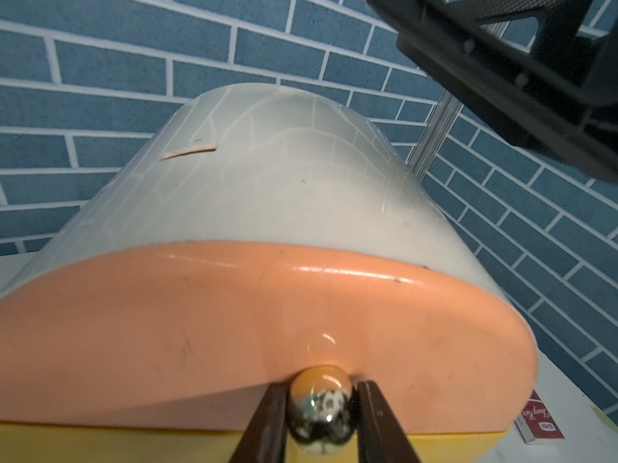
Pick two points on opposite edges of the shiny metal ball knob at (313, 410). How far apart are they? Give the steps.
Physical size ≈ 1.9 cm
Edge pixels: (288, 412), (352, 408)
Size in pixels = √((352 - 288)² + (412 - 408)²) = 64 px
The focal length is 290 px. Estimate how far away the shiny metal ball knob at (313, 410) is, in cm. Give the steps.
Depth = focal length · physical size / size in pixels = 290 · 1.9 / 64 = 8.6 cm
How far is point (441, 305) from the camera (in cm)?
8.5
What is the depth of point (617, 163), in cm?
6.2
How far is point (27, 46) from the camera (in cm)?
24.0
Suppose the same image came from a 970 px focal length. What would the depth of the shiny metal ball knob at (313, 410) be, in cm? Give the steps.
Depth = focal length · physical size / size in pixels = 970 · 1.9 / 64 = 28.8 cm
